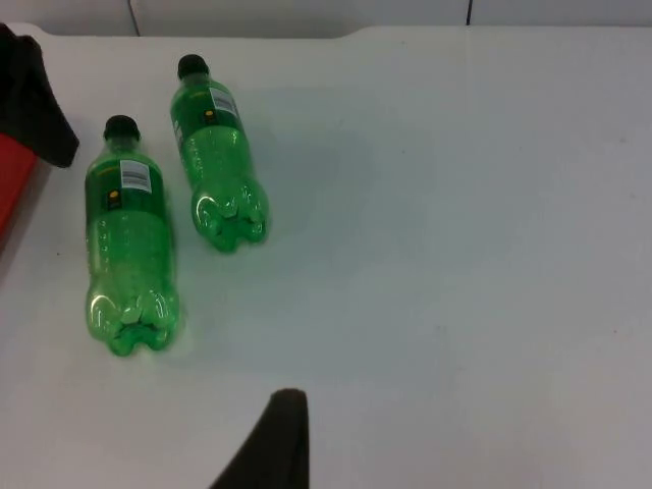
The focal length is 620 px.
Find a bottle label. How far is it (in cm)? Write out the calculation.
Position in the image: (120, 183)
Endpoints: (86, 192), (163, 189)
Apparent span = sqrt((163 - 86)^2 + (192 - 189)^2) = 77 px
Physical span ≈ 5.9 cm
Distance = focal length * physical span / apparent span = 620 * 5.9 / 77 = 47.5 cm
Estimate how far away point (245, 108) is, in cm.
64.1
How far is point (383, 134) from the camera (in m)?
0.60
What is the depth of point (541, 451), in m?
0.40
